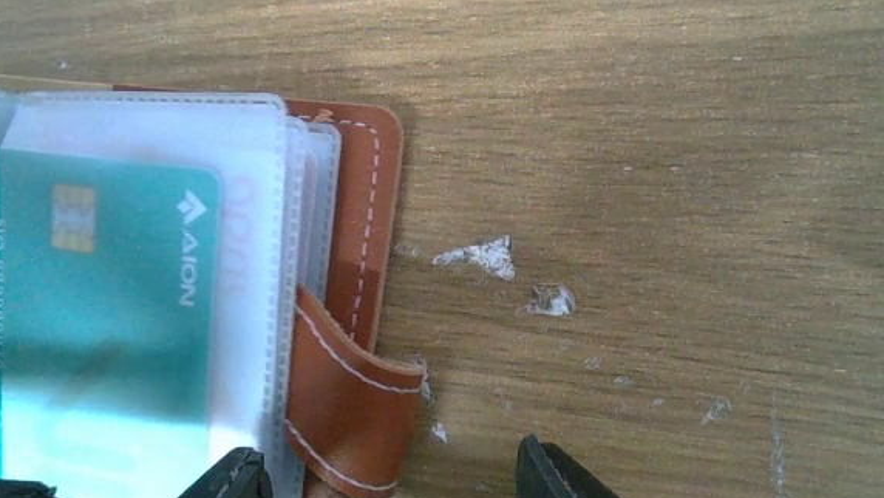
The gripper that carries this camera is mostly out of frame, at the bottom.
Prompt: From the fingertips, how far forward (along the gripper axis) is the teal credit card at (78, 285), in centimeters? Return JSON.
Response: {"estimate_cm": 1.9}

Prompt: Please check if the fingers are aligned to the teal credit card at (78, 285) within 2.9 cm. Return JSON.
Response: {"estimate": false}

